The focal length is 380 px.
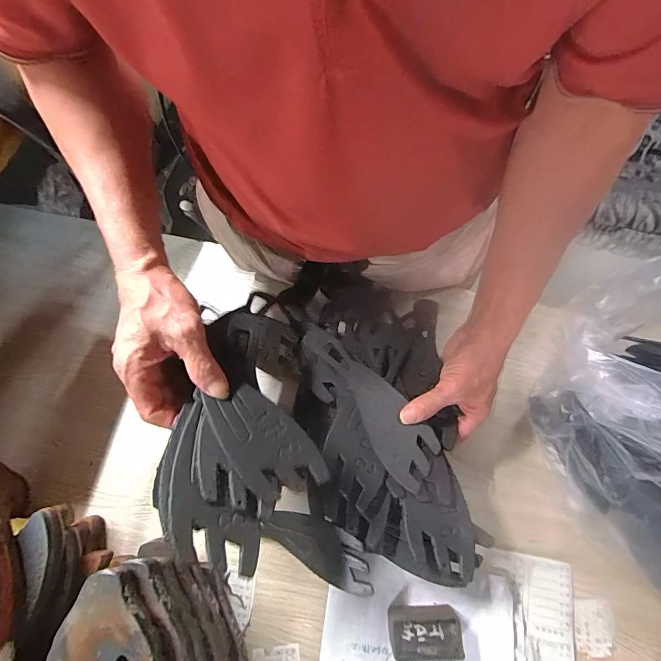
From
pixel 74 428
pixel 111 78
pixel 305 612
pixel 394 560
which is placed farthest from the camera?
pixel 74 428

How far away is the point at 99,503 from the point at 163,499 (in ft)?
0.863

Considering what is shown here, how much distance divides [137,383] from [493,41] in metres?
0.311

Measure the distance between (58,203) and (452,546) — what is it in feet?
2.401

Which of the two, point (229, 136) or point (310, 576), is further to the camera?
point (310, 576)

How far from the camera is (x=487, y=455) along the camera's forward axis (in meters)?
0.455

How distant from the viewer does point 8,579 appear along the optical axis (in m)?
0.313

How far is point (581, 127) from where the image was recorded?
29.4cm

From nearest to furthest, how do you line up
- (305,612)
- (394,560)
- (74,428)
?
(394,560), (305,612), (74,428)

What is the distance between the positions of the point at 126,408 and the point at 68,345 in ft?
0.405

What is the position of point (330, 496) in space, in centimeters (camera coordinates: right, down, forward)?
(0.0, 16.3, 37.3)

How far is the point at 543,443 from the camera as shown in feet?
1.407

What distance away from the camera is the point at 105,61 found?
311 millimetres

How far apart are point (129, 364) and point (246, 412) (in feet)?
0.319

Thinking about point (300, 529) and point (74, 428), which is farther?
point (74, 428)

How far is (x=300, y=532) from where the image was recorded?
0.402 meters

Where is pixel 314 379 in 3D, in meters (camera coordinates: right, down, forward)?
(-0.019, 0.057, 0.432)

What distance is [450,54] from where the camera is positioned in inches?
7.61

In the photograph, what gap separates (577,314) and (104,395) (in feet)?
1.845

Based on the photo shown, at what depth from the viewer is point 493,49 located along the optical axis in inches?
7.59

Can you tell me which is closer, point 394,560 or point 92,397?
point 394,560

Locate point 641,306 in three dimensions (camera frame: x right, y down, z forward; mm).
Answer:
(292, -23, 354)

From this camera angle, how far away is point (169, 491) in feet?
0.888
